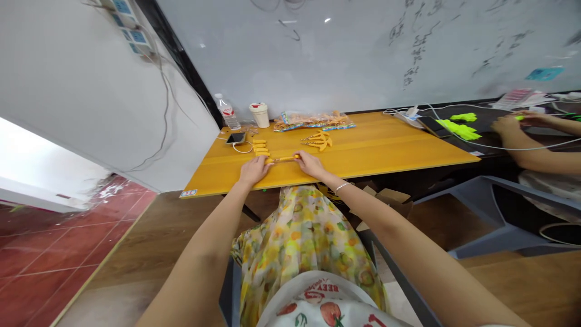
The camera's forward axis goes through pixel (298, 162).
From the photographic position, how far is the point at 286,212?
490 millimetres

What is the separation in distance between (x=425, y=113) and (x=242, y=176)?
3.796 feet

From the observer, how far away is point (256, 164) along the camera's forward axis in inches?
17.55

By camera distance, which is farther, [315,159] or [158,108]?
[158,108]

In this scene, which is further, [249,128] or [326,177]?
[249,128]

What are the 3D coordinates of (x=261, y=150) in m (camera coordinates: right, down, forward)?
(-0.150, -0.063, 0.576)

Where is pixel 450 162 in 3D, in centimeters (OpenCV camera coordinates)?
(54.6, -0.1, 51.7)

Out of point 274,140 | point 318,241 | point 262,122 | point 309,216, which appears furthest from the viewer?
point 262,122

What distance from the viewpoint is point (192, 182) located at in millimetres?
493

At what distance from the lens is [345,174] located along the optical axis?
0.513 metres

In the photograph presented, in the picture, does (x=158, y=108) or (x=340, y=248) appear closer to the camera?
(x=340, y=248)

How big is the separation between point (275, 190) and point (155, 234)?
93.0cm

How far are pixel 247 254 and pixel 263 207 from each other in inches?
27.54

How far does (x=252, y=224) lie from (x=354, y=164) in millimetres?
974

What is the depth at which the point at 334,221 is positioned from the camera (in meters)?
0.489

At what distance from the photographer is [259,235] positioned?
0.567m

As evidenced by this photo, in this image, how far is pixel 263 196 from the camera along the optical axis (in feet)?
4.057

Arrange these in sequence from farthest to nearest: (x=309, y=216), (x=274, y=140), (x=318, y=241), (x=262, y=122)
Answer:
1. (x=262, y=122)
2. (x=274, y=140)
3. (x=309, y=216)
4. (x=318, y=241)

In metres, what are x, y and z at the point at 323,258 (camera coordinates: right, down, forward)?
(0.063, 0.325, 0.368)

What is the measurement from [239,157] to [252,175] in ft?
0.764

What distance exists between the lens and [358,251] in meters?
0.412

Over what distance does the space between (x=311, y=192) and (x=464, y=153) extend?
0.589 m

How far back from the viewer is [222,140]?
69.3 cm
